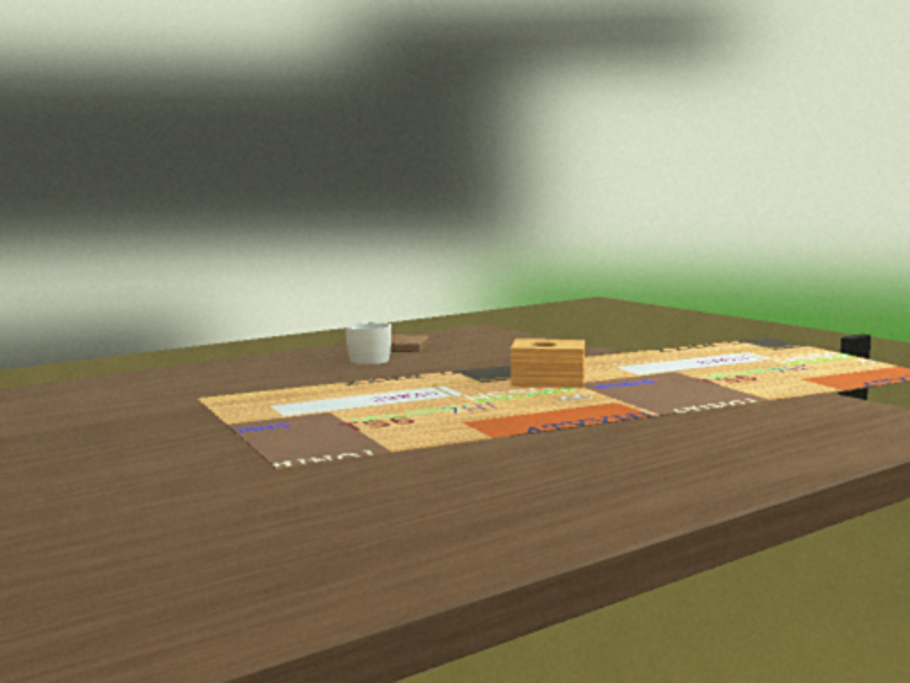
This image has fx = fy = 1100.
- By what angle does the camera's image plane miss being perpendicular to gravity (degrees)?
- about 80 deg
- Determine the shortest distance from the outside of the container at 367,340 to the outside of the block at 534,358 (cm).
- about 14.0 centimeters
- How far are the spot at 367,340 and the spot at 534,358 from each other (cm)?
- about 18.7 centimeters
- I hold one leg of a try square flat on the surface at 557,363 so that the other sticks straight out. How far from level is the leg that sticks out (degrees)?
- about 0 deg
